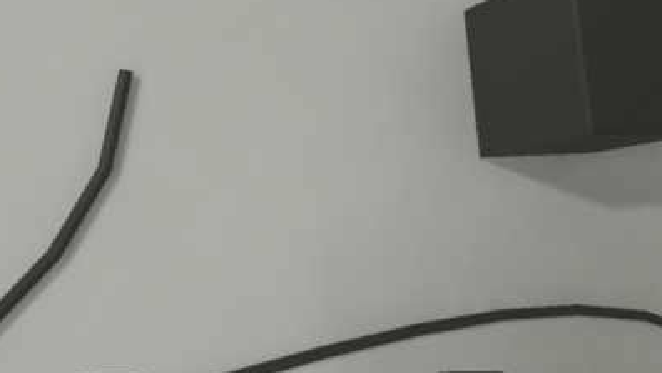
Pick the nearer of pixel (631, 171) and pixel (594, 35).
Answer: Pixel (594, 35).
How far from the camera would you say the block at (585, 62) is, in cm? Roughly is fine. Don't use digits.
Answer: Twenty-five centimetres.
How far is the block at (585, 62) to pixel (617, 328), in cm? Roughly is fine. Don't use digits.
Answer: Twelve centimetres.
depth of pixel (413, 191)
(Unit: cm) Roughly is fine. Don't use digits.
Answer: Twenty-eight centimetres.
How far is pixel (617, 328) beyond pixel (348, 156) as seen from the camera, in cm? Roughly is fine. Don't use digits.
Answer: Five centimetres.
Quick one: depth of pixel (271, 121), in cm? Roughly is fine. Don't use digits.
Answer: Twenty-six centimetres.
